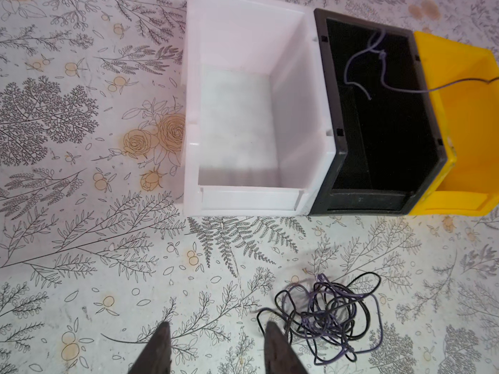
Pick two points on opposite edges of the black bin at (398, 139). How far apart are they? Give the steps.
Real size ≈ 18.1 cm
Opposite edges: (379, 214), (383, 24)
Apparent size = √((383 - 379)² + (214 - 24)²) = 190 px
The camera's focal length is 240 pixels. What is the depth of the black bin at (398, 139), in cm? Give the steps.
Distance from the camera = focal length · real size / apparent size = 240 · 18.1 / 190 = 22.9 cm
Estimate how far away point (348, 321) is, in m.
0.233
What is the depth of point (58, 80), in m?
0.234
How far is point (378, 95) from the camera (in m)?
0.275
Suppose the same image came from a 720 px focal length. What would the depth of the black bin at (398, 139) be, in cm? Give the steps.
Distance from the camera = focal length · real size / apparent size = 720 · 18.1 / 190 = 68.6 cm
